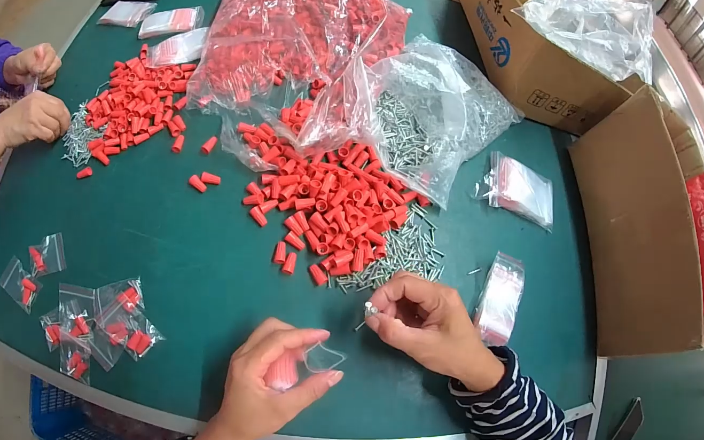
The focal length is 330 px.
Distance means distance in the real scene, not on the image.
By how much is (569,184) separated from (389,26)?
0.377 m

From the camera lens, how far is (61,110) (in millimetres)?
301

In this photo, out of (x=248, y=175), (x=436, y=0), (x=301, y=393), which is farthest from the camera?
(x=436, y=0)

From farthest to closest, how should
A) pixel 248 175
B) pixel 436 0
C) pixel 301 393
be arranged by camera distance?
pixel 436 0, pixel 248 175, pixel 301 393

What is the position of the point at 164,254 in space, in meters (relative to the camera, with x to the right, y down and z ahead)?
(-0.209, 0.041, 0.324)

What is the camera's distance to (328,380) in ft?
0.824

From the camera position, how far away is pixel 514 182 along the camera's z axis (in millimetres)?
402

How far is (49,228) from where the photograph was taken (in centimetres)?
28.8

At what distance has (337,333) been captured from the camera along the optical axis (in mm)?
330

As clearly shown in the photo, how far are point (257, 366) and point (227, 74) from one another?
0.358 metres

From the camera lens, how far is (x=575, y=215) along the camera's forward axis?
1.442 ft

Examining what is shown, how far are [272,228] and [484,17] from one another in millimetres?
498

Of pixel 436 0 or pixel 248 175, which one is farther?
pixel 436 0

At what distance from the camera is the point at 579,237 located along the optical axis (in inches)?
16.81

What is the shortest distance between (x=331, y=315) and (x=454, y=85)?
0.310 metres

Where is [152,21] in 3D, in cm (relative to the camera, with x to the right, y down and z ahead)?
(-32.9, -34.6, 41.0)

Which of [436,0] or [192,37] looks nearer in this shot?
[192,37]

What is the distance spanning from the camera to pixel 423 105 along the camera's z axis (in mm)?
441

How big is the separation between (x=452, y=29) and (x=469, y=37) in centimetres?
3.7

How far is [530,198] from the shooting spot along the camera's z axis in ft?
1.322

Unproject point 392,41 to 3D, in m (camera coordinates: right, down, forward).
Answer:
(0.065, -0.252, 0.415)

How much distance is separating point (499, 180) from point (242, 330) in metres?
0.362
